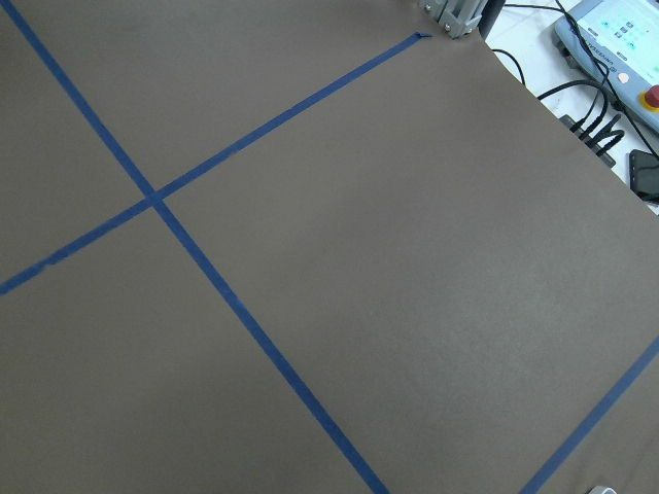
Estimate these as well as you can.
Give me the direct distance from the spot at pixel [560, 190] to the spot at pixel [175, 157]. Measure in inches. Round it. Digits only.
15
If I'm looking through this camera, how far away is the spot at pixel [115, 321] (inches)? Round it. Digits only.
15
Give the depth of the spot at pixel [523, 303] relative to the camera. Measure in inches. Round it. Digits only.
17
